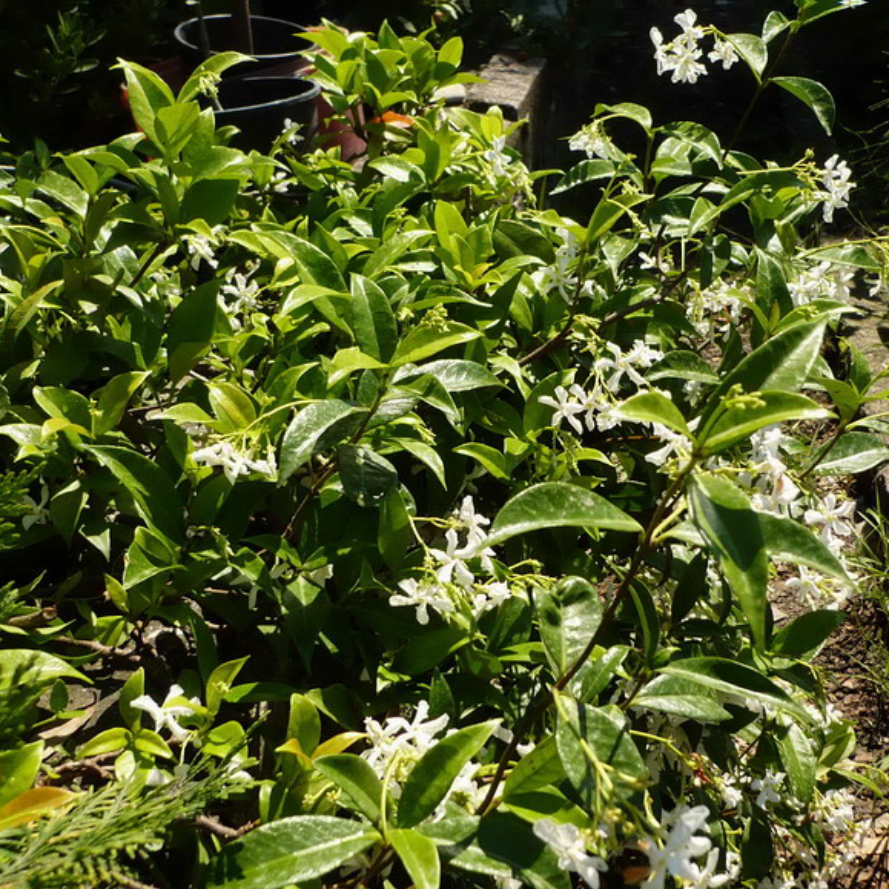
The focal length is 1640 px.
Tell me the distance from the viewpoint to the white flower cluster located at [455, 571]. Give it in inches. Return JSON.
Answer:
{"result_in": 31.0}
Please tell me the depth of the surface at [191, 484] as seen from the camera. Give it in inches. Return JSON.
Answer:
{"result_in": 32.8}
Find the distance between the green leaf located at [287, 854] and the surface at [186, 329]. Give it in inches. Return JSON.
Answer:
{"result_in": 12.0}
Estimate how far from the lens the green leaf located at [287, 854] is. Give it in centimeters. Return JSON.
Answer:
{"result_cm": 68.6}
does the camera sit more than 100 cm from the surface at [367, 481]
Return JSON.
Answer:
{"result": false}
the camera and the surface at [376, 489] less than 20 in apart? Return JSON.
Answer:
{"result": false}
